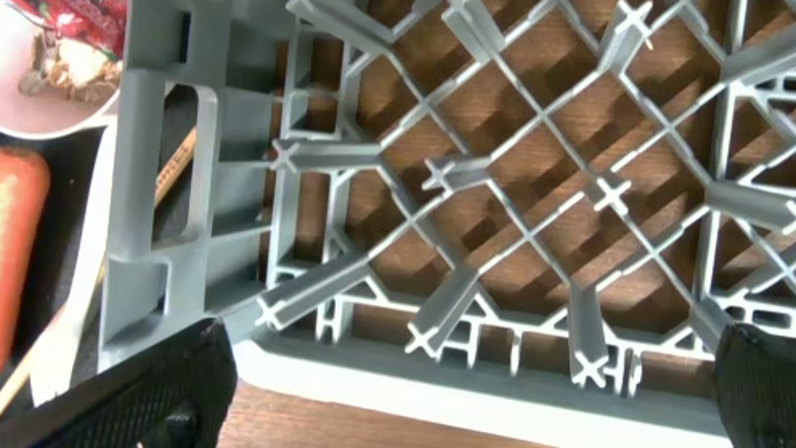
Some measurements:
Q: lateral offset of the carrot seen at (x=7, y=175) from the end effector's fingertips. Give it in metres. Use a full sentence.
To line the gripper up with the carrot seen at (x=7, y=175), it needs to move 0.247 m to the left.
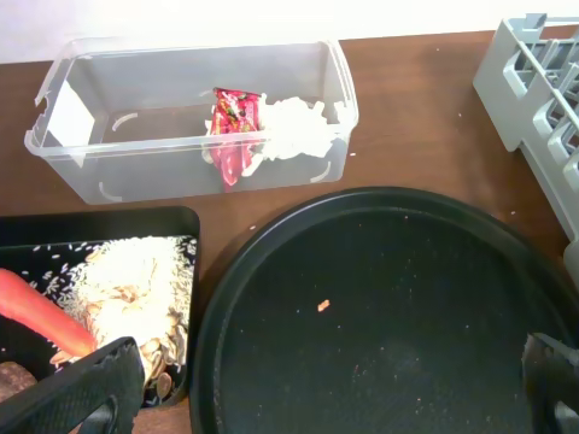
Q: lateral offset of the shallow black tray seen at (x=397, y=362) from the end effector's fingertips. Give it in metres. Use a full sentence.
To line the gripper up with the shallow black tray seen at (x=397, y=362), it needs to move 0.055 m to the right.
